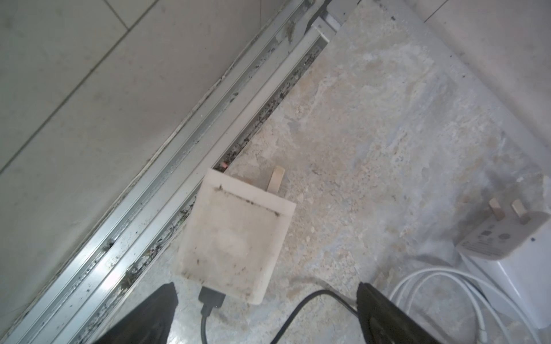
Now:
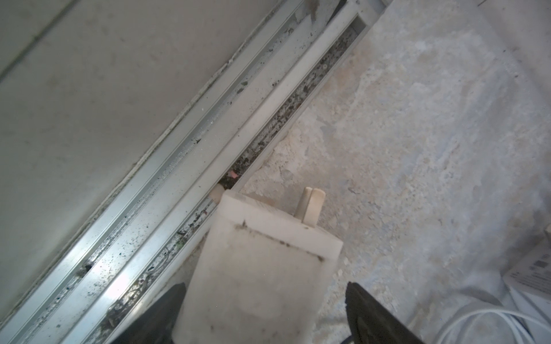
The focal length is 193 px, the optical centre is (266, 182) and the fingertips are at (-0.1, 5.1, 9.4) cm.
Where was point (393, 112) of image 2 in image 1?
[347, 109]
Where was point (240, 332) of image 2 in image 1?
[218, 265]
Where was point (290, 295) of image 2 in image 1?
[254, 240]
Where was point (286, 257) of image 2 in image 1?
[251, 212]
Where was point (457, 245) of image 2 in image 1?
[410, 218]
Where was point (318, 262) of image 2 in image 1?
[274, 216]
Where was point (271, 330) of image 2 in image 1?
[241, 265]
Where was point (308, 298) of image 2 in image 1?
[268, 243]
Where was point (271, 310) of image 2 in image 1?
[241, 250]
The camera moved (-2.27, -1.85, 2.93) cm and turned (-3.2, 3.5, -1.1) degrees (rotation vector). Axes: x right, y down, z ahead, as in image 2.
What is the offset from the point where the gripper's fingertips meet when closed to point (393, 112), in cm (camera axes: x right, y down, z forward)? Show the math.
In image 1: (347, 109)
Lens distortion: small
Corrected for the turn = (347, 109) rotated by (3.2, -3.5, 1.1) degrees = (337, 100)
Disparity in x = 337 - 393 = -56 px
Pixels from centre = 337 - 266 = 71 px
Depth = (focal length × move right - pixels from centre × move ahead) / disparity = (193 × (-2.27) - 71 × 2.93) / (-56) = (-438.11 - 208.03) / (-56) = -646.14 / (-56) = 11.5 cm
Right of the camera ≈ 7.6 cm
Down from the camera ≈ -3.9 cm
From the fingertips = (right, down, depth) - fingertips = (7.6, -3.9, 11.5) - (-0.1, 5.1, 9.4) = (7.7, -9.0, 2.1) cm
If I closed now, would that point be between the fingertips? no
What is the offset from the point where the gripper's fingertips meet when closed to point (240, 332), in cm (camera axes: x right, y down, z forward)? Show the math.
In image 1: (218, 265)
Lens distortion: small
Corrected for the turn = (218, 265) rotated by (3.2, -3.5, 1.1) degrees = (205, 253)
Disparity in y = 253 - 332 = -79 px
Pixels from centre = 253 - 182 = 71 px
Depth = (focal length × move down - pixels from centre × move ahead) / disparity = (193 × (-1.85) - 71 × 2.93) / (-79) = (-357.05 - 208.03) / (-79) = -565.08 / (-79) = 7.2 cm
Right of the camera ≈ -1.0 cm
Down from the camera ≈ 5.2 cm
From the fingertips = (right, down, depth) - fingertips = (-1.0, 5.2, 7.2) - (-0.1, 5.1, 9.4) = (-0.9, 0.1, -2.2) cm
If I closed now, would that point be between the fingertips? yes
